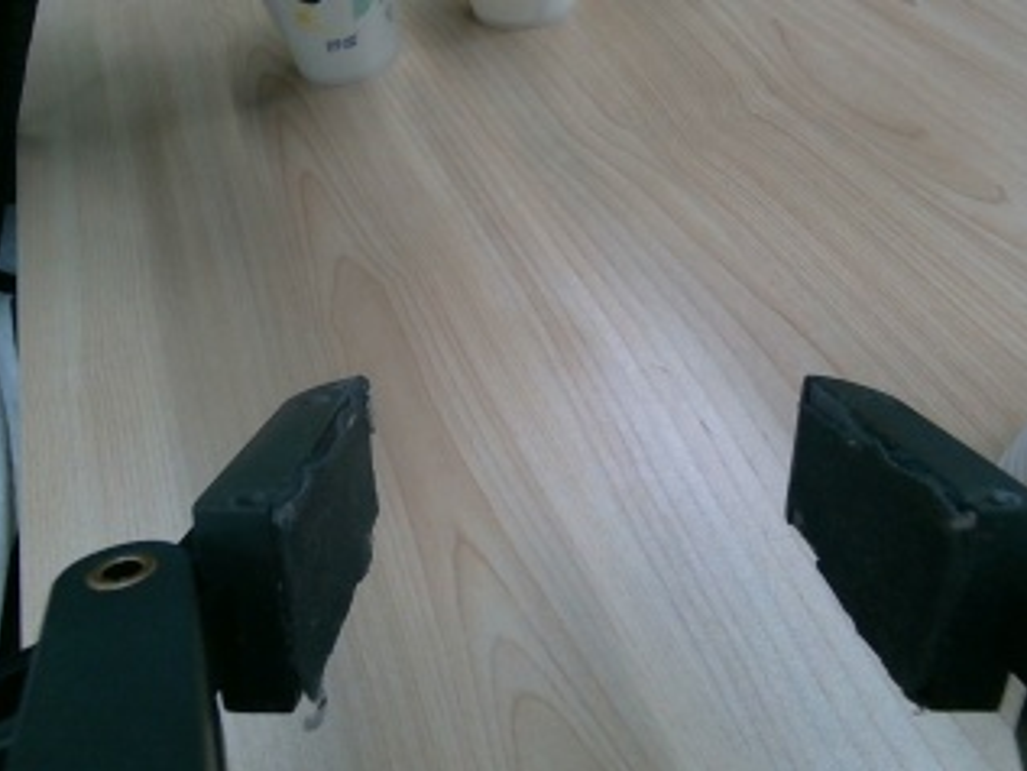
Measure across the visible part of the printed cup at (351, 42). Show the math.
Actual size ~ 5.1 cm
Endpoints: (286, 42), (396, 42)
Apparent size = 396 - 286 = 110 px
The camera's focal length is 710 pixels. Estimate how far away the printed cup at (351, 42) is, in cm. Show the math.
Depth = focal length * actual size / apparent size = 710 * 5.1 / 110 = 32.9 cm
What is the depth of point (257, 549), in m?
0.07
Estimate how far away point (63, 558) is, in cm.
21.6
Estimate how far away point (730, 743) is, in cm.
16.6
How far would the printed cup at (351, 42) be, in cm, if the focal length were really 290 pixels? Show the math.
Depth = focal length * actual size / apparent size = 290 * 5.1 / 110 = 13.4 cm
